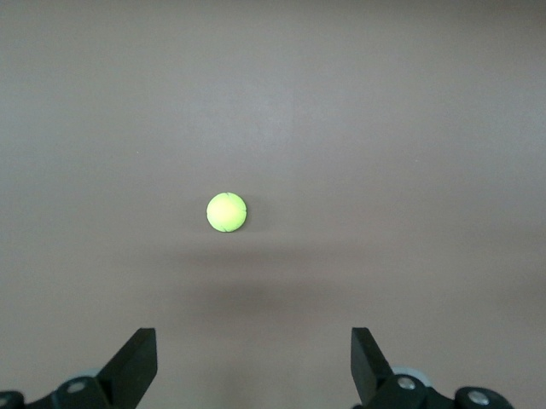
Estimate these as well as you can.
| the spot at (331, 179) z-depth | 588 mm |
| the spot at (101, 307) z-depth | 602 mm |
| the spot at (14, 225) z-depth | 582 mm |
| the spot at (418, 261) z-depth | 608 mm |
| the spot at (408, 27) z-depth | 563 mm |
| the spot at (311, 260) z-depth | 603 mm |
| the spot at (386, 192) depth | 593 mm |
